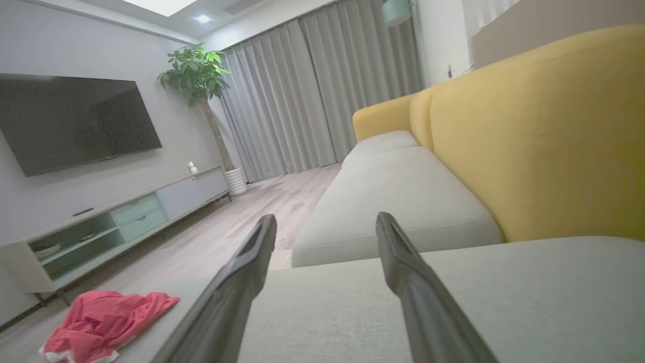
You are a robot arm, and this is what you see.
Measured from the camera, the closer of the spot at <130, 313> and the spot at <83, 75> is the spot at <130, 313>.
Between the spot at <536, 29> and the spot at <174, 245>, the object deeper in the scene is the spot at <174, 245>.
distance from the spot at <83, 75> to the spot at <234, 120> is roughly 2.10 m
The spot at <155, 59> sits 2.97 m from the camera.
